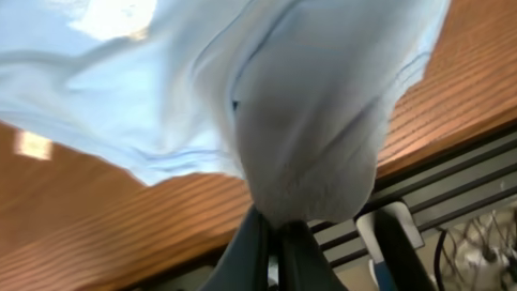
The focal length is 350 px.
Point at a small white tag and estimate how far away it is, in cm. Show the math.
Location: (33, 146)
Endpoints: (16, 141), (52, 150)
Apparent size = √((52 − 16)² + (150 − 141)²) = 37 px
Actual size ≈ 3.3 cm
Depth = focal length × actual size ÷ apparent size = 350 × 3.3 ÷ 37 = 31.2 cm
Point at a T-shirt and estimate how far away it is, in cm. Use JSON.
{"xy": [197, 39], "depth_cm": 27.0}
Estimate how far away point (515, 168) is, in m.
0.287
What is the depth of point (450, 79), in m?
0.287
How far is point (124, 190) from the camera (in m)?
0.320
